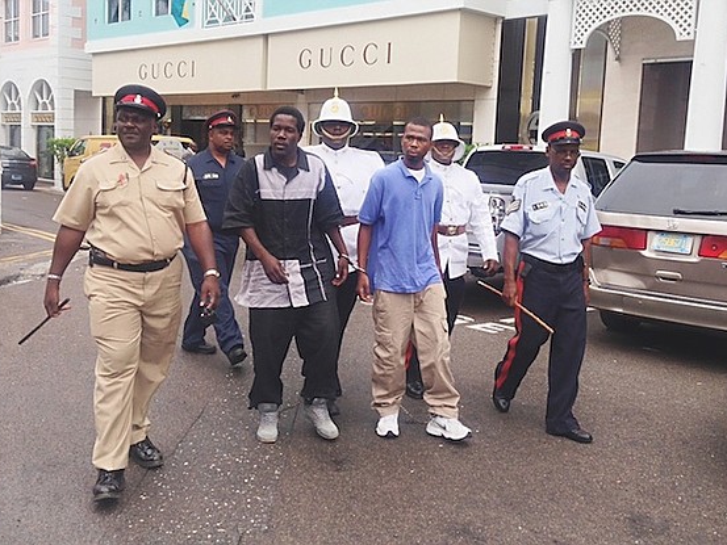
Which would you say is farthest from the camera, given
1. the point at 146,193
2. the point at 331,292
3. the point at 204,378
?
the point at 204,378

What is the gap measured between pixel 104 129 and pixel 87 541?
92.2 feet

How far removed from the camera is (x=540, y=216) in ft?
16.6

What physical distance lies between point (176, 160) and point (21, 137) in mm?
29396

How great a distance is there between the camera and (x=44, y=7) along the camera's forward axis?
29490 millimetres

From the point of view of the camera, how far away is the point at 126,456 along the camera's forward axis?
158 inches

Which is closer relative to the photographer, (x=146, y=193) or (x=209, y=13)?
(x=146, y=193)

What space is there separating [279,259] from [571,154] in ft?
5.89

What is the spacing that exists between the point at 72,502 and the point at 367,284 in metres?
1.90

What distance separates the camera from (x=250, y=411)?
5.30 metres

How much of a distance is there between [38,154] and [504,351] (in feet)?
87.8

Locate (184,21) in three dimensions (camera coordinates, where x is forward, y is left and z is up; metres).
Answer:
(23.90, 4.89, 6.87)

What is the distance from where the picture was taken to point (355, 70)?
19.1m

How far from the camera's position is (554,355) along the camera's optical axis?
5.09 meters

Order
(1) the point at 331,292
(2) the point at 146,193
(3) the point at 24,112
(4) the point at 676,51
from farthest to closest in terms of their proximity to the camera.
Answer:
(3) the point at 24,112 → (4) the point at 676,51 → (1) the point at 331,292 → (2) the point at 146,193

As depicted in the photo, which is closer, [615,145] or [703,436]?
[703,436]

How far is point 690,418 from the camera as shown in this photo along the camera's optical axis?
549cm

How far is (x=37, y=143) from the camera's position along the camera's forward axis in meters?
30.4

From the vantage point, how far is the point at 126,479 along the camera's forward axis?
13.8ft

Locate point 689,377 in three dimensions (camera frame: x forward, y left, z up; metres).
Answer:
(6.50, -2.42, -0.78)

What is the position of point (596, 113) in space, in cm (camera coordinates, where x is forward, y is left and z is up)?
(1680, -446, 305)

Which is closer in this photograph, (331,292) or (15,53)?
(331,292)

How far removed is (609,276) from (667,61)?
393 inches
